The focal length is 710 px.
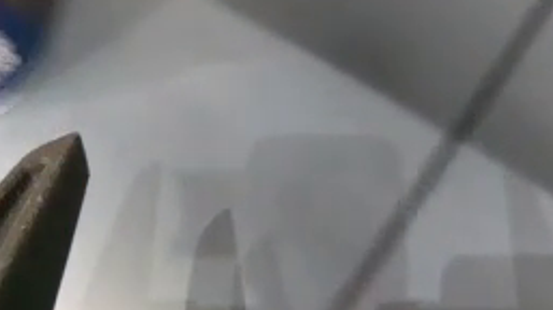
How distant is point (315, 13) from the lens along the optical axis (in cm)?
25.2

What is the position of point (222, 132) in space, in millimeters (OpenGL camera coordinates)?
(-17, 7, -229)

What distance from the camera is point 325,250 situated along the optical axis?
0.690ft

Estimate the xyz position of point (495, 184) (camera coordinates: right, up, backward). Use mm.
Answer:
(70, -9, -221)

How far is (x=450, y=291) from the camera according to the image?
20.5 cm

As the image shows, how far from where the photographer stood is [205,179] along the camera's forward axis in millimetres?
221

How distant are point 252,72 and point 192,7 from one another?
0.113ft

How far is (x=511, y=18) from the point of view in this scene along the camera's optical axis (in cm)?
25.2

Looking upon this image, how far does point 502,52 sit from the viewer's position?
9.65 inches

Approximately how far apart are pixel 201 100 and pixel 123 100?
0.025 metres

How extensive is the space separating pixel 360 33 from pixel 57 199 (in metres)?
0.156

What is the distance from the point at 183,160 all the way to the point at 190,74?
33 mm

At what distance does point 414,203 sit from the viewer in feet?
0.715

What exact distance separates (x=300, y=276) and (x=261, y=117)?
2.17 inches

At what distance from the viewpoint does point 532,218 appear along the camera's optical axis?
21.6cm

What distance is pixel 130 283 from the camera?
206mm

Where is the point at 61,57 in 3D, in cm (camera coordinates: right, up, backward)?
(-7.1, 3.2, -24.3)

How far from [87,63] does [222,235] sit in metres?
0.077
